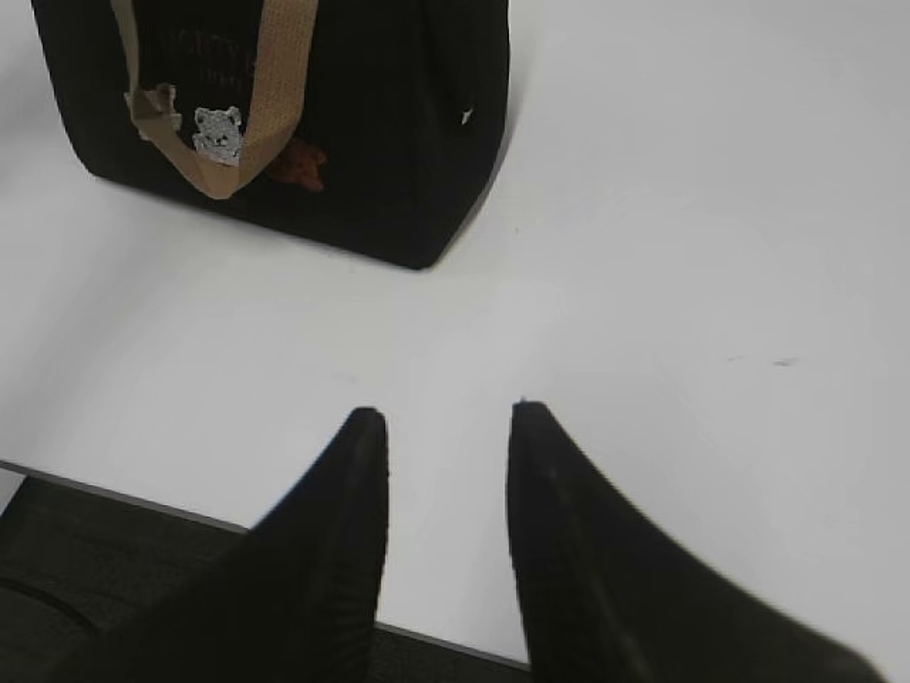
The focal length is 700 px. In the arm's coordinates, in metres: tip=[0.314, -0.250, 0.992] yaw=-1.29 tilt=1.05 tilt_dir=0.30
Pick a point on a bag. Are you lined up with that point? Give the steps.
Bag: pixel (397, 155)
Where the gripper would land, going straight down: (458, 675)
Offset right in the image ≈ -0.027 m
Offset up in the image ≈ 0.235 m
Image right, in the arm's axes = (cos(yaw), sin(yaw)) = (cos(-1.29), sin(-1.29)) = (0.277, -0.961)
Image up, in the arm's axes = (-sin(yaw), cos(yaw)) = (0.961, 0.277)
Move = offset right * image right + offset up * image up = -0.027 * (0.277, -0.961) + 0.235 * (0.961, 0.277) = (0.218, 0.091) m
New position = tip + move = (0.314, -0.250) + (0.218, 0.091) = (0.532, -0.159) m
Length of the move = sqrt(0.218^2 + 0.091^2) = 0.236 m
Lined up (within 0.02 m)? 0.236 >= 0.02, so no
